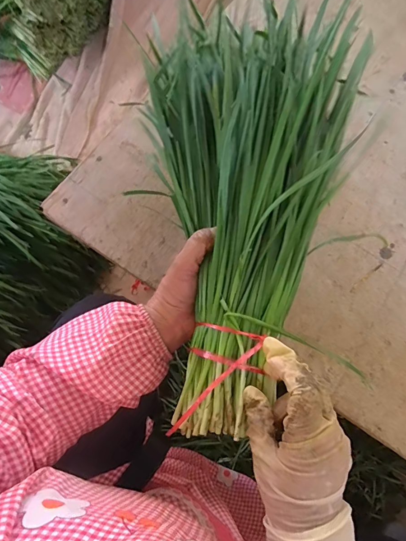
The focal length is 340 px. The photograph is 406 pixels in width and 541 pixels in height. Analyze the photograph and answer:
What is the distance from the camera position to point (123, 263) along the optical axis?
0.455 metres

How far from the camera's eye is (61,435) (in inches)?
11.28

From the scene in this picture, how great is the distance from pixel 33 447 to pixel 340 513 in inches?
9.71

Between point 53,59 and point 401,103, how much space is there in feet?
3.028

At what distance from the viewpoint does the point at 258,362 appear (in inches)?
11.02

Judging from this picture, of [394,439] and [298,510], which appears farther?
[394,439]

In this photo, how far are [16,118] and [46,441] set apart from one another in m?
1.000

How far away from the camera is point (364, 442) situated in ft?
2.150

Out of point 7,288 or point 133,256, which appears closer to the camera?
point 133,256

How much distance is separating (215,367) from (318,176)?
0.177m

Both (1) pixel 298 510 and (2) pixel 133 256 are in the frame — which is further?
(2) pixel 133 256

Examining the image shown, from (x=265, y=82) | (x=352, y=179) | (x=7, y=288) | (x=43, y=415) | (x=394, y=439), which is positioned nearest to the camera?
(x=43, y=415)

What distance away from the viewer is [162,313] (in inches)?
12.54

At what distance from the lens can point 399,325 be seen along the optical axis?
43.7 centimetres

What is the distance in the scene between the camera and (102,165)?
1.663ft

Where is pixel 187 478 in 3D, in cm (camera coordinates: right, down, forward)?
(-2.0, 27.9, 42.3)

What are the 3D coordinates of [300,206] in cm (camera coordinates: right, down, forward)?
(7.8, -4.9, 29.1)

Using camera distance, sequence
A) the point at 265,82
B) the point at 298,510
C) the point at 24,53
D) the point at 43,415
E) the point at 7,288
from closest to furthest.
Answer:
the point at 298,510 → the point at 43,415 → the point at 265,82 → the point at 7,288 → the point at 24,53

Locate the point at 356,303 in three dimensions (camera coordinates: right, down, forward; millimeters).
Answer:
(199, 47, 449)

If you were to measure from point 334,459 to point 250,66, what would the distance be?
31.7cm

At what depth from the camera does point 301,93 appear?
28.4cm

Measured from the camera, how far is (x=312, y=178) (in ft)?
0.956

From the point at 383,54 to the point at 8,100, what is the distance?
0.949 m
